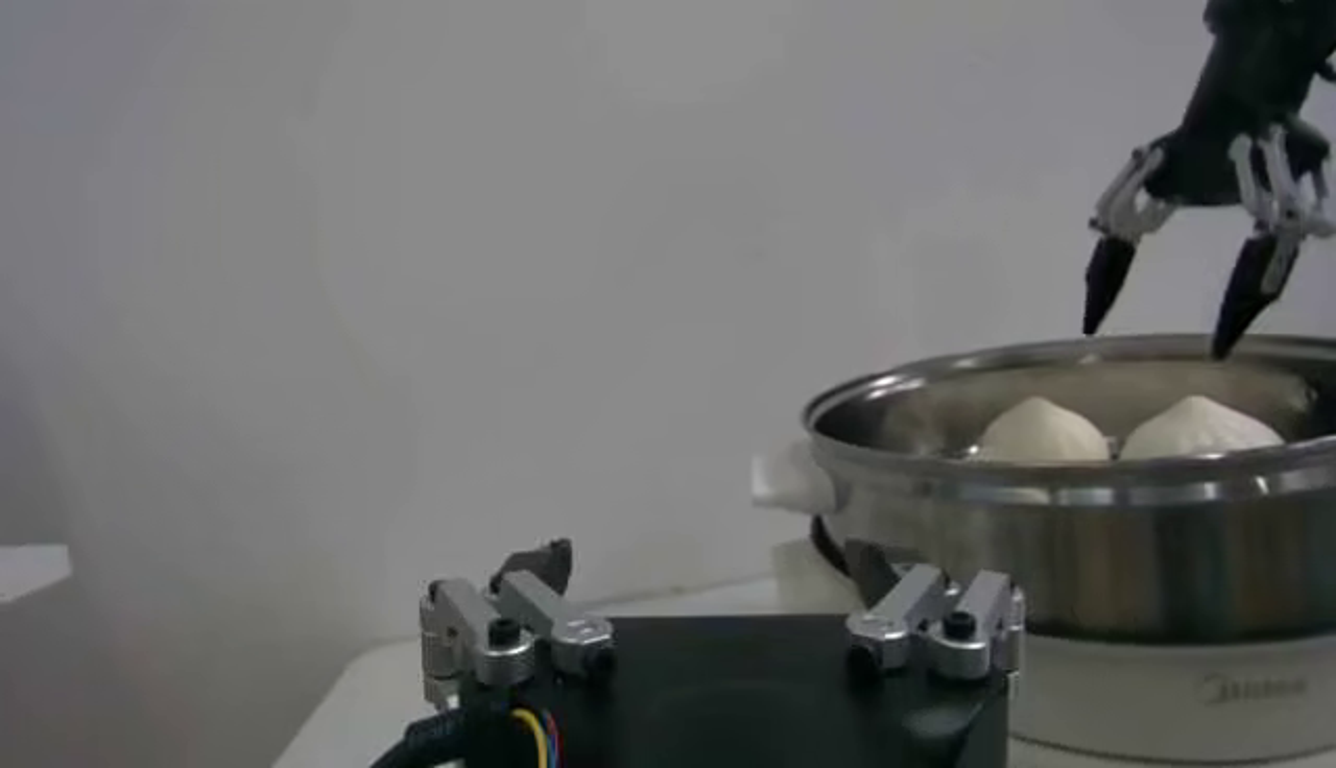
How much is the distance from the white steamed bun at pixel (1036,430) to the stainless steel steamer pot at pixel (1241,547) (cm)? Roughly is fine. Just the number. 18
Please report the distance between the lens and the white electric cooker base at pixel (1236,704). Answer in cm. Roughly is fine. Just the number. 26
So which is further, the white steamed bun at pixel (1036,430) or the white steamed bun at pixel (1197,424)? white steamed bun at pixel (1036,430)
